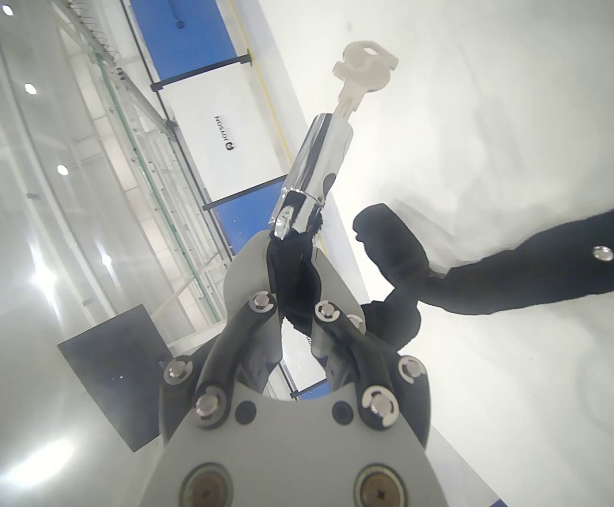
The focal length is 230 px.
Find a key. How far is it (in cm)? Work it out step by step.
Location: (365, 67)
Opposite edges: (334, 65), (374, 91)
Apparent size = sqrt((374 - 334)**2 + (91 - 65)**2) = 48 px
True size ~ 2.1 cm
Depth = focal length * true size / apparent size = 230 * 2.1 / 48 = 10.1 cm
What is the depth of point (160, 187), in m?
3.944
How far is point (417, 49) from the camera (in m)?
0.139
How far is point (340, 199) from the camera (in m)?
0.357
